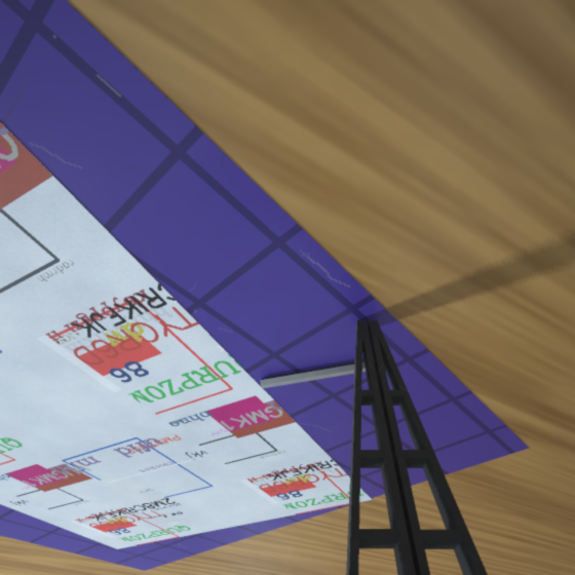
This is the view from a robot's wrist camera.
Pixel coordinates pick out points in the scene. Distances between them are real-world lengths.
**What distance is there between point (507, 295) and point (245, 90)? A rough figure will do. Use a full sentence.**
A straight line from point (507, 295) to point (245, 90) would be 0.10 meters long.

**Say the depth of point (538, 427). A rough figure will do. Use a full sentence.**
Along the camera's viewing axis, point (538, 427) is 0.18 meters out.

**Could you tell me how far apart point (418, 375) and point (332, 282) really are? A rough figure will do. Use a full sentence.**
The vector from point (418, 375) to point (332, 282) has a length of 0.06 meters.

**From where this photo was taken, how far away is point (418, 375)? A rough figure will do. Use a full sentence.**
In camera coordinates, point (418, 375) has a depth of 0.16 meters.

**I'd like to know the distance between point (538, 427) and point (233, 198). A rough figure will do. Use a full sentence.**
The vector from point (538, 427) to point (233, 198) has a length of 0.18 meters.

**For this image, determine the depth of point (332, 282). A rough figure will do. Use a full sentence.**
From the viewpoint of this photo, point (332, 282) is 0.13 meters away.

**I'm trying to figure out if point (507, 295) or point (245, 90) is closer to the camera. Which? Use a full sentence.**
Comparing point (507, 295) with point (245, 90), the nearer to the camera is point (245, 90).

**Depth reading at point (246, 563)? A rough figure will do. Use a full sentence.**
Along the camera's viewing axis, point (246, 563) is 0.33 meters out.

